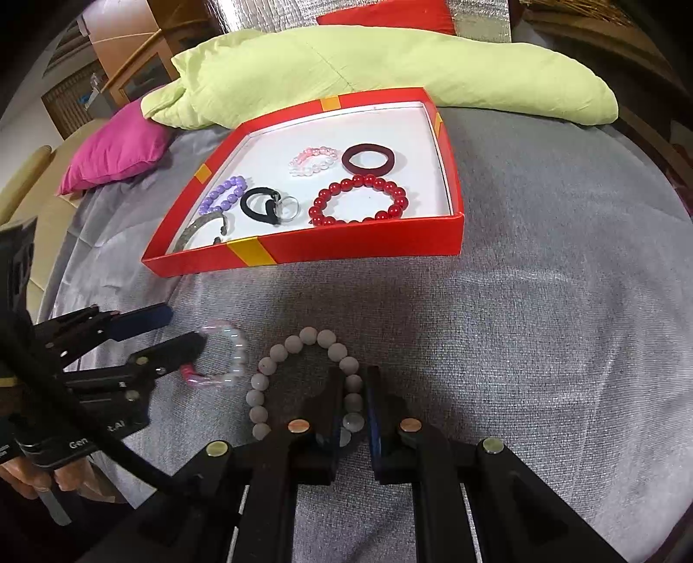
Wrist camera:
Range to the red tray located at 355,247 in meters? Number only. 0.151
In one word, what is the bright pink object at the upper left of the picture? Cushion
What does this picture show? Black robotic grippers work over a grey cloth surface with beaded bracelets on it, near an open box holding more bracelets and bands, with cushions behind.
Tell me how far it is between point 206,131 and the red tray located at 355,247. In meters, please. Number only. 0.509
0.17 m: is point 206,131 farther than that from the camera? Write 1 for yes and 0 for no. 1
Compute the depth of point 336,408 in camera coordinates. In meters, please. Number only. 0.089
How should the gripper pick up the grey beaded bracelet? Pinch a few beads gently and lift slowly.
